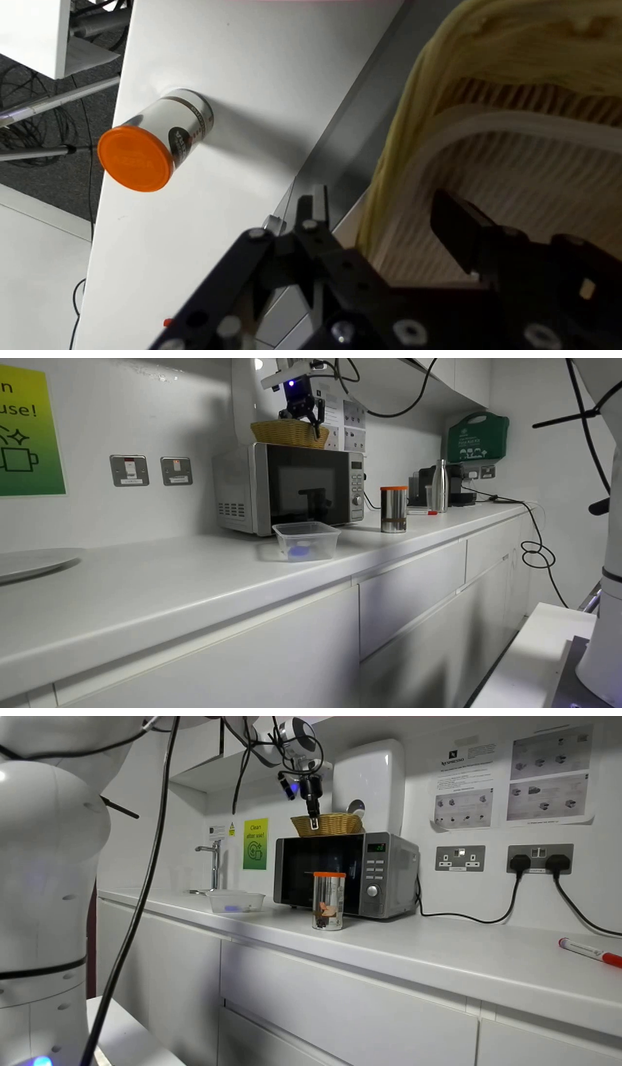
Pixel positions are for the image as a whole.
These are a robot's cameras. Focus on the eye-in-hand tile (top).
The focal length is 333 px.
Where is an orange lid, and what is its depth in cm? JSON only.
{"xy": [136, 158], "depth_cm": 34.1}
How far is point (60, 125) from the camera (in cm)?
162.3
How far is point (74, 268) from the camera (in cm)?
172.0
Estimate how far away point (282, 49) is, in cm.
39.0
